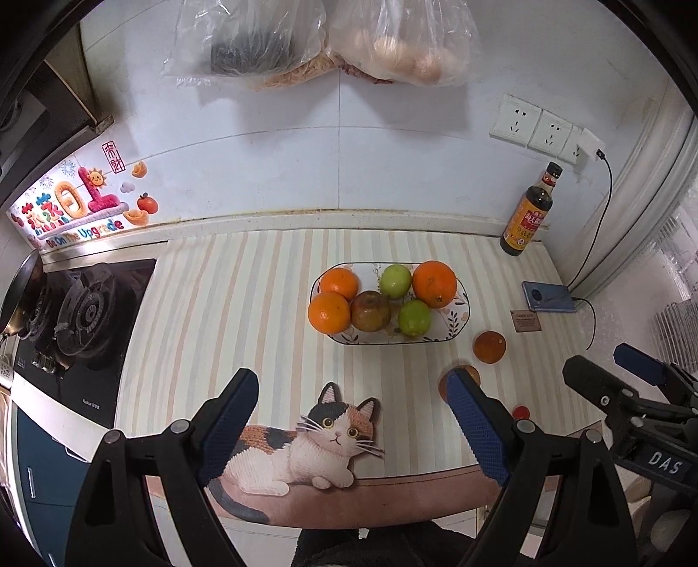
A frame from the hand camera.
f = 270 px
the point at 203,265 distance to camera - 0.502 meters
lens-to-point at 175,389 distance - 0.368 meters
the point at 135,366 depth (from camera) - 0.378 meters
